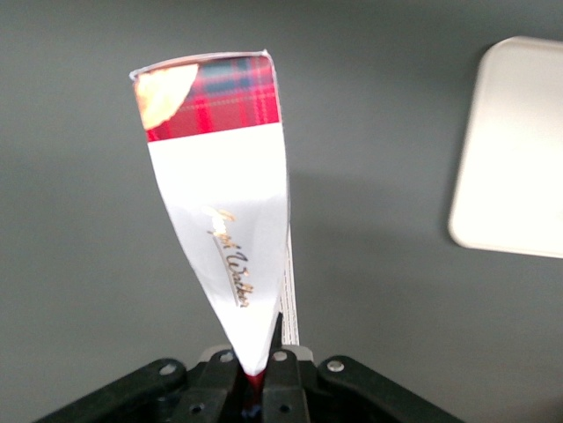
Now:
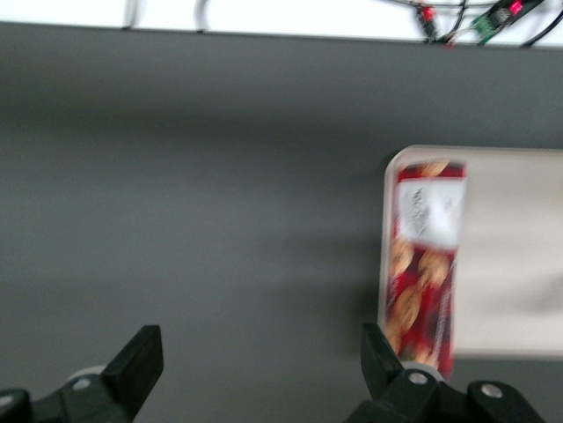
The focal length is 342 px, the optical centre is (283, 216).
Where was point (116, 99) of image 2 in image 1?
out of view
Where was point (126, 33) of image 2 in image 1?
out of view
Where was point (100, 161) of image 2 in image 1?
[189, 20]
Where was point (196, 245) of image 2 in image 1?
hidden
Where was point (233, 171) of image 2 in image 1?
[326, 46]
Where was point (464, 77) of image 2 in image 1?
out of view
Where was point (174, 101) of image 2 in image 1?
out of view
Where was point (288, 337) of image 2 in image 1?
[359, 222]
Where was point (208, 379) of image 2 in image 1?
hidden
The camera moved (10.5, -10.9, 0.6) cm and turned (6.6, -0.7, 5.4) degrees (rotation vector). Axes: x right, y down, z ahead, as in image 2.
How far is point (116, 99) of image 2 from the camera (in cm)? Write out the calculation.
In image 1: out of view, so can't triangulate
Depth ≈ 43.4 cm
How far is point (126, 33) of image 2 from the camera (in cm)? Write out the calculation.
In image 1: out of view, so can't triangulate
Depth ≈ 43.0 cm
